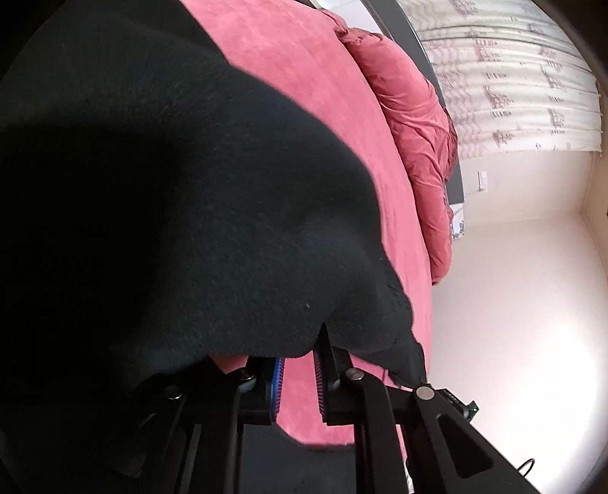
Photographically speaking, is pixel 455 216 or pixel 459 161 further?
pixel 455 216

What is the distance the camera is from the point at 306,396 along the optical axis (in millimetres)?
178

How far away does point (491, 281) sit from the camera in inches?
66.72

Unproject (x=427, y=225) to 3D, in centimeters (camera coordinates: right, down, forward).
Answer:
(73.6, -22.9, 119.5)

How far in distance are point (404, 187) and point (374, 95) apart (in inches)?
16.04

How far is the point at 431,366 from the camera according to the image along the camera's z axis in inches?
64.81

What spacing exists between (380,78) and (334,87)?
2.043ft

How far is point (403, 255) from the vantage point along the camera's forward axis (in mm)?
525

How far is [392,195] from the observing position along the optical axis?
0.511 m

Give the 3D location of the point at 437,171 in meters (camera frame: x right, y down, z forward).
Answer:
(0.725, -0.495, 1.006)

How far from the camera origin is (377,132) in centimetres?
51.8

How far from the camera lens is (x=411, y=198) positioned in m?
0.879

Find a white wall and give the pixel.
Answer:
(512, 304)

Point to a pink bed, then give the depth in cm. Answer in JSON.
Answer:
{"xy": [312, 83], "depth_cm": 24.5}

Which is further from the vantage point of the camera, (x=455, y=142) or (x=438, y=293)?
(x=438, y=293)

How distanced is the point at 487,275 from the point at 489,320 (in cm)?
49.1

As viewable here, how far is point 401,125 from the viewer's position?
81.7 centimetres

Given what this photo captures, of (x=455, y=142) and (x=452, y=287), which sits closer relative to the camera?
(x=455, y=142)

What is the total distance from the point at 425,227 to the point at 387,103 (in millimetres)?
739
